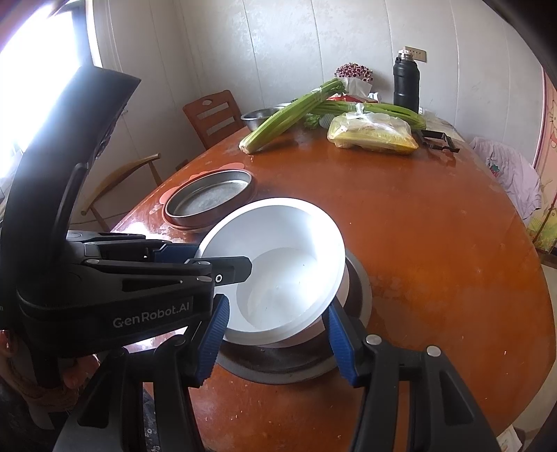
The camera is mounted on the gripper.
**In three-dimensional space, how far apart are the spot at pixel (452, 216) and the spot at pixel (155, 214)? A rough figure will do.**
around 21 inches

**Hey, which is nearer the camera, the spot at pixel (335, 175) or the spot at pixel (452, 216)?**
the spot at pixel (452, 216)

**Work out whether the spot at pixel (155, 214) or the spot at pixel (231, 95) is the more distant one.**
the spot at pixel (231, 95)

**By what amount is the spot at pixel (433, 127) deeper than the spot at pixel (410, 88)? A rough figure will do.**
around 3 inches

